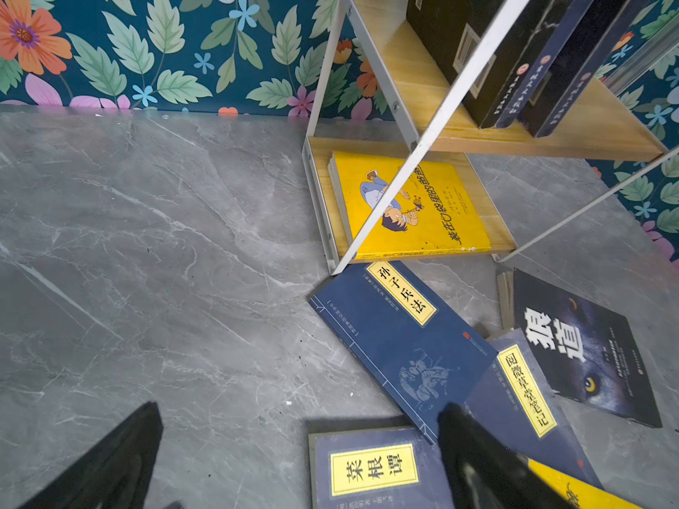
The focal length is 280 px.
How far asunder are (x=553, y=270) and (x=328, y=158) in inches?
16.79

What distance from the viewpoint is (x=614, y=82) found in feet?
2.46

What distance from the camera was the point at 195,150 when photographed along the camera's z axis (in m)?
0.39

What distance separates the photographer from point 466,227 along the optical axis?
43.1cm

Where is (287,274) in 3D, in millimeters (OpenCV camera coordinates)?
(-67, 23, 353)

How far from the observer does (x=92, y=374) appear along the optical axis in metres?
0.23

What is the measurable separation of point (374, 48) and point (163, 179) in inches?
11.52

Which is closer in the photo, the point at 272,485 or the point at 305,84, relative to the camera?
the point at 272,485

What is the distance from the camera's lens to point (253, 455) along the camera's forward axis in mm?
255

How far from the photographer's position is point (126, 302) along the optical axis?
0.27m

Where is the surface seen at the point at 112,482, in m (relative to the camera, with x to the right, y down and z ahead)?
(-0.056, 0.053, 0.064)

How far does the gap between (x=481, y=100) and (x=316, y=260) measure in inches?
9.23

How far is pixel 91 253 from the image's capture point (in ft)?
0.92

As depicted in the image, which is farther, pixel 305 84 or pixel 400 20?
pixel 305 84

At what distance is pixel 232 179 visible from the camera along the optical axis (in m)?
0.39

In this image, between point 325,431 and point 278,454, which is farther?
point 325,431

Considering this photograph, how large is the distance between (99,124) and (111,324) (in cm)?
28.0

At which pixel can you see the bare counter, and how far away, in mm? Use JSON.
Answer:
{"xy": [132, 264], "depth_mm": 291}
